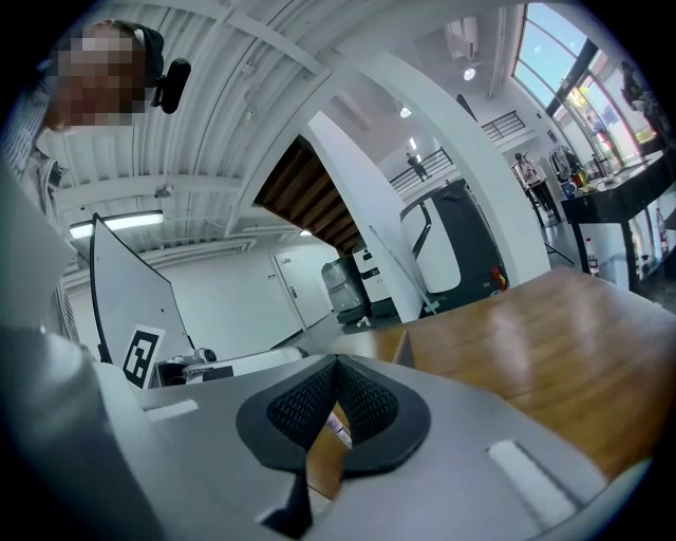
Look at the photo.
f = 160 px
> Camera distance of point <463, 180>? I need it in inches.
Around 36 in.
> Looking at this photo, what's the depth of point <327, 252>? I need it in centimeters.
493 cm, roughly.
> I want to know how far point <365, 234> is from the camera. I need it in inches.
Estimated at 49 in.
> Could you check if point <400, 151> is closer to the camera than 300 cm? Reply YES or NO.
NO
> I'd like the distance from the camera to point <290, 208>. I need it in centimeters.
Estimated at 257 cm.
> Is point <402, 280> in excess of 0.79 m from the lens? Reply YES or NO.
YES
